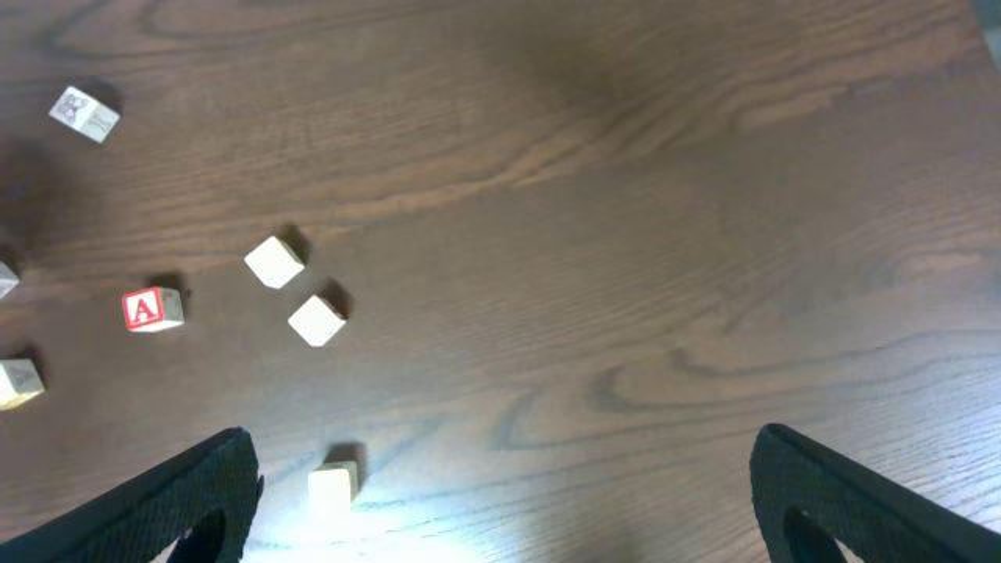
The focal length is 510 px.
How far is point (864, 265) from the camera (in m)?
0.468
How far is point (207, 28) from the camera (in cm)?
47.5
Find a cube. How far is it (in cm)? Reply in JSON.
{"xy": [150, 305], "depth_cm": 41.1}
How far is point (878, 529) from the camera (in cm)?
6.3
